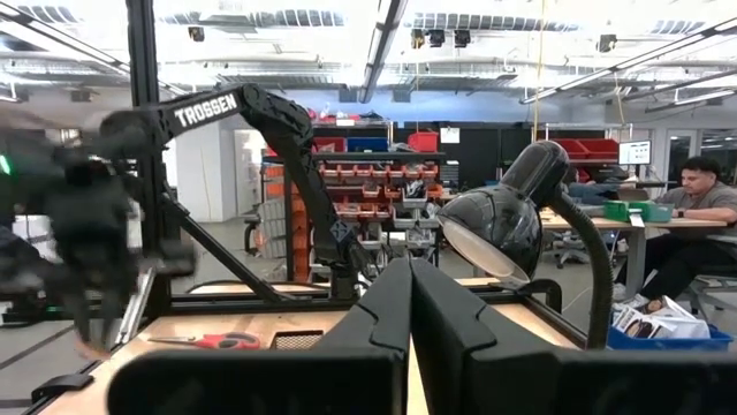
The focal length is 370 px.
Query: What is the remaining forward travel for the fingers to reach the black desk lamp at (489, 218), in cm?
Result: 27.9 centimeters from the fingertips.
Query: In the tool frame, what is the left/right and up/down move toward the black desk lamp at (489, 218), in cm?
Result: Go 11.9 centimeters to the right and 9.7 centimeters down.
